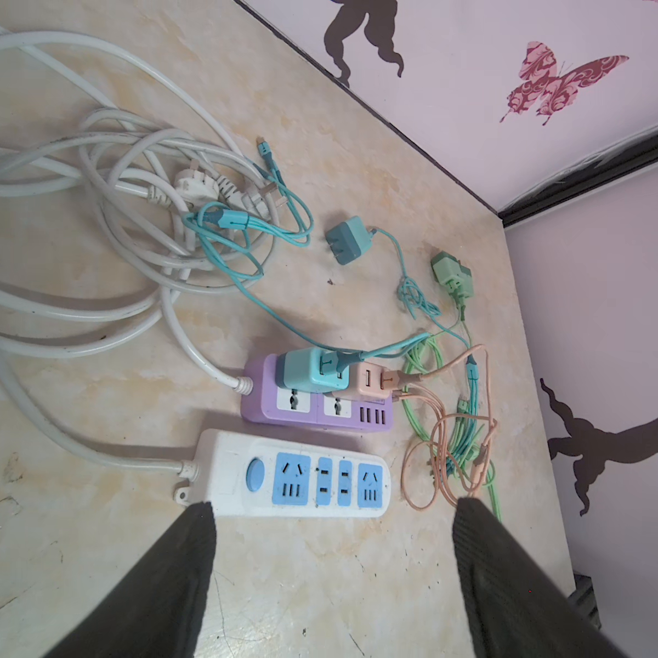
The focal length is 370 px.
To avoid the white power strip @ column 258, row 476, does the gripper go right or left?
right

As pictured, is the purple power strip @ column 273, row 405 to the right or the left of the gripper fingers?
left

